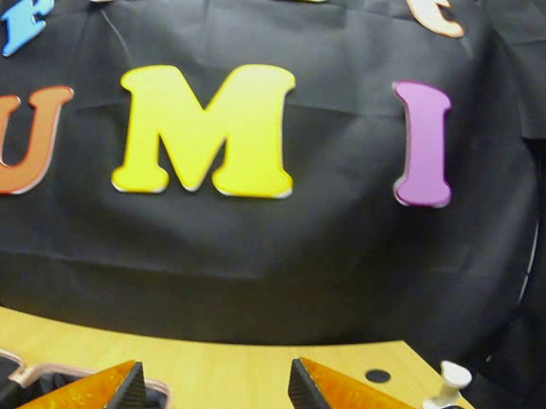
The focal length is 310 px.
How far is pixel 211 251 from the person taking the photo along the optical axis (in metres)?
0.522

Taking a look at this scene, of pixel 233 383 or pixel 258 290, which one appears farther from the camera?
pixel 258 290

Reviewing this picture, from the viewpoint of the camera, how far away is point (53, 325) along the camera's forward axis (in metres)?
0.448

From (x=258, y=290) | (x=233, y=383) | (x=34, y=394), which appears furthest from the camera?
(x=258, y=290)

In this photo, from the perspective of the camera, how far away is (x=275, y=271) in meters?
0.536

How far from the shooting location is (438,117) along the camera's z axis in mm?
561

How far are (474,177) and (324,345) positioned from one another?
1.785 feet

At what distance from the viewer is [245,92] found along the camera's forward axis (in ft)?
1.729

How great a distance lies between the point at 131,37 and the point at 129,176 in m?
0.365

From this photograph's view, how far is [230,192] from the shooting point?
1.718ft

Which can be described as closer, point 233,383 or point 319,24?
point 233,383

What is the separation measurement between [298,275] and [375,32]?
642 millimetres

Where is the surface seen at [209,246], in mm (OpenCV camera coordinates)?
(-113, 85, 521)

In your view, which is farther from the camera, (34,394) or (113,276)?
(113,276)

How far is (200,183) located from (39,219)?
36.3cm

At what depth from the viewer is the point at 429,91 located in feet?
1.839

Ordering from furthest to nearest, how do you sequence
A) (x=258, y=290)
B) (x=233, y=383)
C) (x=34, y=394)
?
(x=258, y=290) → (x=233, y=383) → (x=34, y=394)

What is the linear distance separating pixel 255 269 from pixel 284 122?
31.4 centimetres

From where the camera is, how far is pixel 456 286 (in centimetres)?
57.8

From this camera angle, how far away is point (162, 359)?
0.430m

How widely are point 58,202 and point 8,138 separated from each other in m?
0.246

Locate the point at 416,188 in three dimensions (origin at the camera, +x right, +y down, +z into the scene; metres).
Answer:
(0.290, -0.044, 0.554)

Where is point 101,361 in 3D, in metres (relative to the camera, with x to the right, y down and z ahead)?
(-0.285, 0.301, 0.378)
